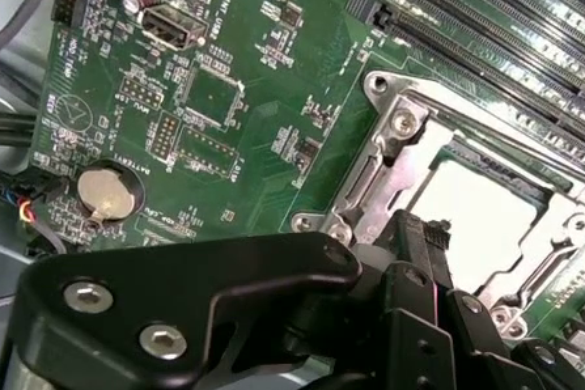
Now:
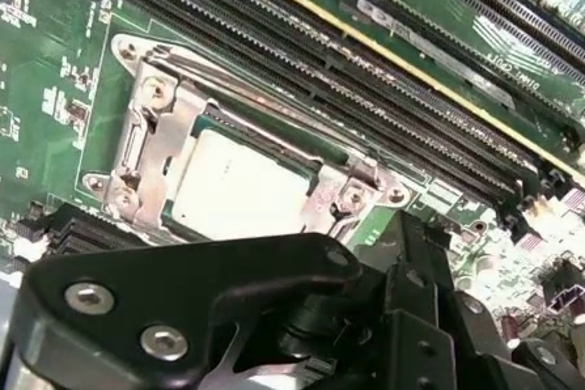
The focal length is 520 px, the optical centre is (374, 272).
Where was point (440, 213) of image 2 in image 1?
out of view
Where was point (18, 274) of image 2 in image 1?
hidden
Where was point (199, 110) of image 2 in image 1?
[445, 141]
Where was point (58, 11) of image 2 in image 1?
[318, 51]
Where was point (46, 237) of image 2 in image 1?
hidden
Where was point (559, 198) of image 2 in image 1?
out of view
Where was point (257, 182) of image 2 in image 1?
[485, 212]
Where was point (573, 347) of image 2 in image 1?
out of view
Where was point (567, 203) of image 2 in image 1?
out of view
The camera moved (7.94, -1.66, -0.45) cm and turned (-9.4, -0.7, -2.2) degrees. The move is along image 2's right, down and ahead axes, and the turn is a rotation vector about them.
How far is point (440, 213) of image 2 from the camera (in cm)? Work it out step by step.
Match in image 1: out of view, so can't triangulate
Depth ≈ 18.3 cm
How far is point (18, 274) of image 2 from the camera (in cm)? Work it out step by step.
Match in image 1: hidden, so can't triangulate
Depth ≈ 20.0 cm
